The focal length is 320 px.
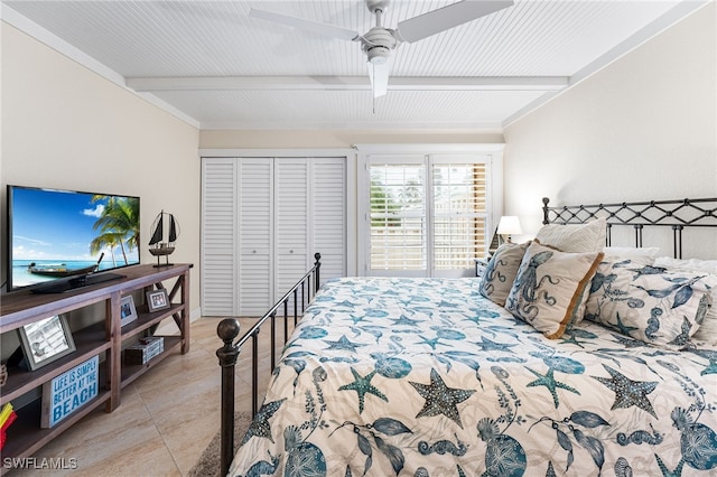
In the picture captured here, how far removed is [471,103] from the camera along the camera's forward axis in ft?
11.2

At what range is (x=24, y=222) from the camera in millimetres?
1801

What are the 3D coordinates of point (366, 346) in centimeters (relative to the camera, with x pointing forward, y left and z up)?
(129, -3, -44)

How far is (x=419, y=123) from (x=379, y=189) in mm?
971

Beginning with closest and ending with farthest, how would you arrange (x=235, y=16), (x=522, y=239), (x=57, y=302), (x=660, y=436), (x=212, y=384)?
(x=660, y=436), (x=57, y=302), (x=235, y=16), (x=212, y=384), (x=522, y=239)

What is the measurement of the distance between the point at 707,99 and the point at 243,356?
368 cm

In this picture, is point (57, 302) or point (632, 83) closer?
point (57, 302)

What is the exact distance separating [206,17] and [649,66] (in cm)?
287

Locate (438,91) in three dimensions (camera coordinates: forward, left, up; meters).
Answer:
(3.06, -0.77, 1.42)

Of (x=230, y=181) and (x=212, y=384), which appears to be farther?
(x=230, y=181)

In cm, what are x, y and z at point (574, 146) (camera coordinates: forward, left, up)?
(274, -187, 80)

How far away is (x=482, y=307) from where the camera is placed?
6.10 feet

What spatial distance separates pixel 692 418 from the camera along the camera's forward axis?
993 mm

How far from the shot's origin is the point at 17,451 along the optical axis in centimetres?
150

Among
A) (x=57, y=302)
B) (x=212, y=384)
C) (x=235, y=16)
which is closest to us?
(x=57, y=302)

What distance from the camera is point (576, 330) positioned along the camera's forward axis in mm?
1464

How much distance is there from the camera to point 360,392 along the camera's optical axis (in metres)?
1.03

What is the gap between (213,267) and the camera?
13.4 ft

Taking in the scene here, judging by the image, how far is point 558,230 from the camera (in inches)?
79.5

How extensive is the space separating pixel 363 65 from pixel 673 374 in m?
2.68

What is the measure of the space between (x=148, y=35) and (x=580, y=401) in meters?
3.16

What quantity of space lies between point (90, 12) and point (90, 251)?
5.00 feet

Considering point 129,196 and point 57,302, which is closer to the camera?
point 57,302
